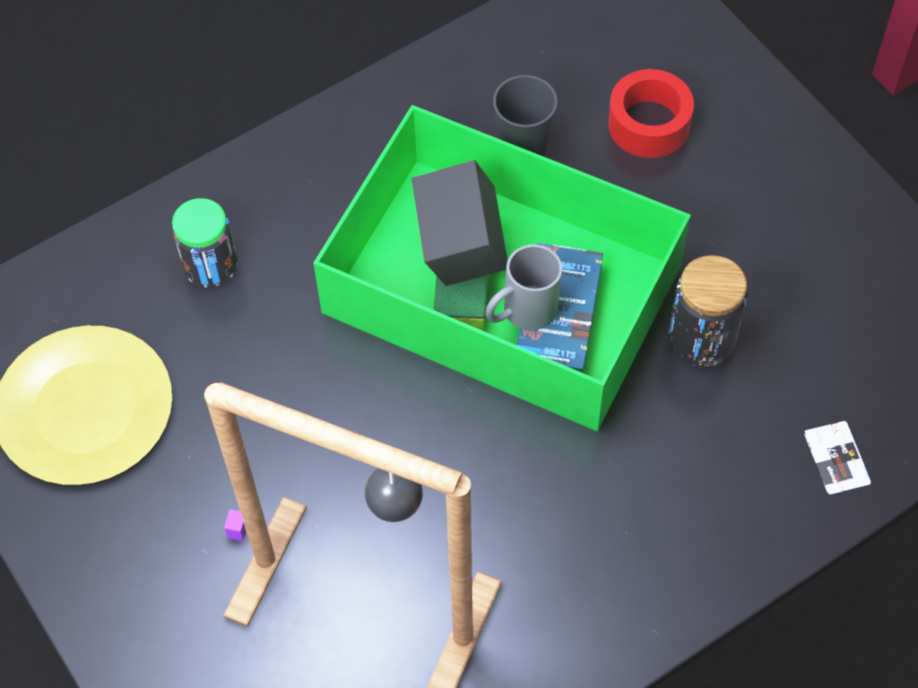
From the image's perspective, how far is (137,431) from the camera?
6.940 feet

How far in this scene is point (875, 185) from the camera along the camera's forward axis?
2285 millimetres

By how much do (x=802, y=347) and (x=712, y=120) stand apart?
0.358 m

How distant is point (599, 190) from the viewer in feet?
7.101

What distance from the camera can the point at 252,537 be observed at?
194.6 cm

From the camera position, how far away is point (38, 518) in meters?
2.073

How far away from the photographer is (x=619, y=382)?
6.999 ft

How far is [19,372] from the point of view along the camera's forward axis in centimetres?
215.3

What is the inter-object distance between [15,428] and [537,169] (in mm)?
716

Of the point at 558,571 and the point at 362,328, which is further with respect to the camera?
the point at 362,328

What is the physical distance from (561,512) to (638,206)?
392 millimetres

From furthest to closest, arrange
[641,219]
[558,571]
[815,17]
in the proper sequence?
1. [815,17]
2. [641,219]
3. [558,571]

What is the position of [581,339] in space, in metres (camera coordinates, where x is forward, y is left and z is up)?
(2.134, -0.149, 0.006)

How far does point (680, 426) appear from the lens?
6.954 feet

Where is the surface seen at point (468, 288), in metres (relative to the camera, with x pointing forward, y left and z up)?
(2.167, -0.012, 0.070)

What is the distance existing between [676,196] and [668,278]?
6.41 inches

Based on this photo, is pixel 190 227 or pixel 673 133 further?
pixel 673 133
